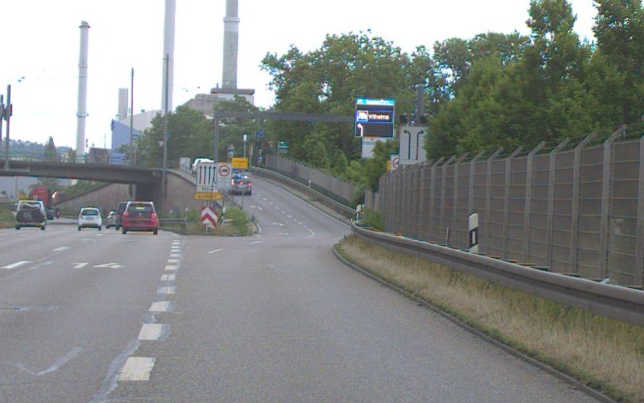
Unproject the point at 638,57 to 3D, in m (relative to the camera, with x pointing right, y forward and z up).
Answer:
(5.68, 43.92, 2.56)

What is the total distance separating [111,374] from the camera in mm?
20882

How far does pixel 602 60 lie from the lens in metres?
51.4

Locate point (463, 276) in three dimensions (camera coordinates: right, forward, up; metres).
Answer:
(2.24, 38.72, -1.18)

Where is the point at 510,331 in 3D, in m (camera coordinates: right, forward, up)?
(2.03, 26.39, -1.40)

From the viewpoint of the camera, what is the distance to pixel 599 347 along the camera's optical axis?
886 inches

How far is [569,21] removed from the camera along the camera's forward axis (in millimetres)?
52235

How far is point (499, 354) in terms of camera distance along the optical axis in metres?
24.5

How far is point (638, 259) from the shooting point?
27153mm

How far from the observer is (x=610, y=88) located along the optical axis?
43575mm

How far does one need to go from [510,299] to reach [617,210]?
161 inches

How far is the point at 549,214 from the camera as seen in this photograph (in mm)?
35252

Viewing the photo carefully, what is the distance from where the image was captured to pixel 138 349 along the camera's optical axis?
24.5 m
